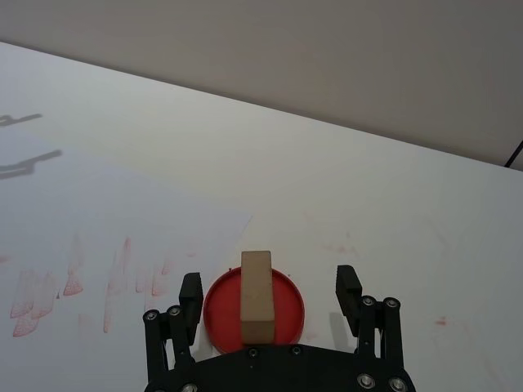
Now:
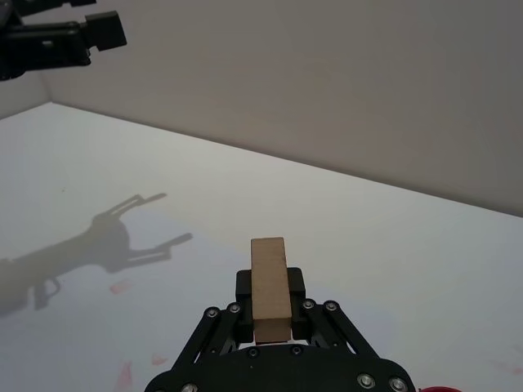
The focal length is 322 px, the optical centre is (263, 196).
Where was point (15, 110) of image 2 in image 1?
out of view
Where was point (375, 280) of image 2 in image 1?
[241, 186]
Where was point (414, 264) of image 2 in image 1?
[281, 172]
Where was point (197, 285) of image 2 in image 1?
[60, 195]
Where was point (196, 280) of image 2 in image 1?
[60, 191]
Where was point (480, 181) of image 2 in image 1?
[352, 100]
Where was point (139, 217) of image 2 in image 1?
[6, 136]
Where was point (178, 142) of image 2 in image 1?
[65, 67]
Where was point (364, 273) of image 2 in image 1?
[232, 180]
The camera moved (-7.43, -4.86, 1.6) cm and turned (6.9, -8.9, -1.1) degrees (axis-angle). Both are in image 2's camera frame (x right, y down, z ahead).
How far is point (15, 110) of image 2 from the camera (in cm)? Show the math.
Same point in image 1: out of view, so can't triangulate
Depth by eye ≈ 62.0 cm
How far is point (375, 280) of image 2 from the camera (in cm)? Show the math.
Same point in image 1: (241, 186)
Lens distortion: small
Corrected for the turn = (241, 186) rotated by (-6.9, 8.9, 1.1) degrees = (291, 225)
Shift in x = 291 - 375 = -84 px
Pixels from centre = 291 - 263 = 28 px
Depth = (focal length × move right - pixels from centre × move ahead) / shift = (322 × (-7.43) - 28 × 1.6) / (-84) = (-2392.46 - 44.8) / (-84) = -2437.26 / (-84) = 29.0 cm
